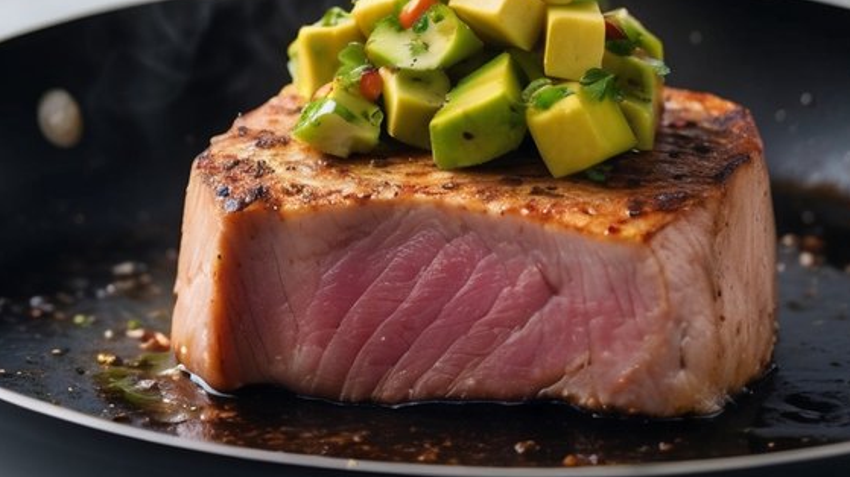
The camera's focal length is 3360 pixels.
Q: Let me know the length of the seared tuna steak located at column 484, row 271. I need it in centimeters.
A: 11.2 cm
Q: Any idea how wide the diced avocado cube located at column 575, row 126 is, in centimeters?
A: 1.8 cm
